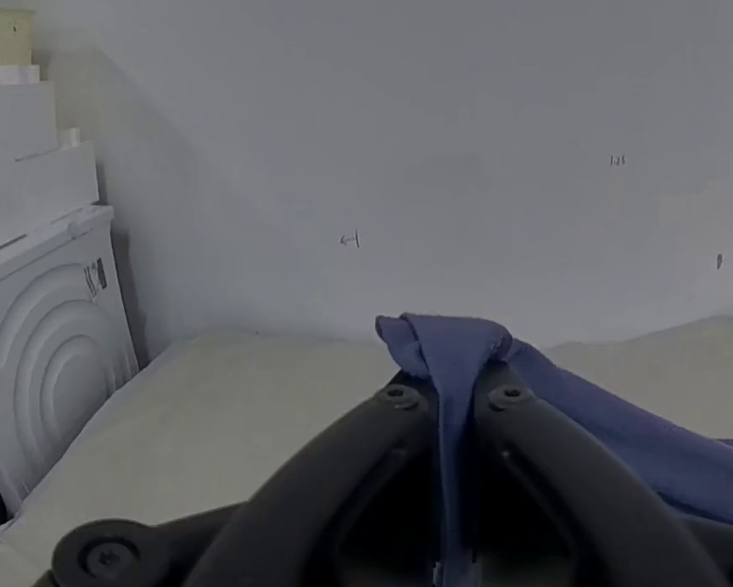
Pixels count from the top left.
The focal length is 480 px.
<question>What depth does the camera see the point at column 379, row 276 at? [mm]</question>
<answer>That's 1190 mm.</answer>
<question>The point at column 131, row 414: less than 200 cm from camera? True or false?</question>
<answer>True.</answer>
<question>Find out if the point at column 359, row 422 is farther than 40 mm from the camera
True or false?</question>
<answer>True.</answer>
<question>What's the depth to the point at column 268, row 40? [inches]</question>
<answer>Depth: 39.2 in.</answer>
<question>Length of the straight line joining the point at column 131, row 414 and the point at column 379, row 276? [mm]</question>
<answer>Straight line: 653 mm.</answer>
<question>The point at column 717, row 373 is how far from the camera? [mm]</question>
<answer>901 mm.</answer>
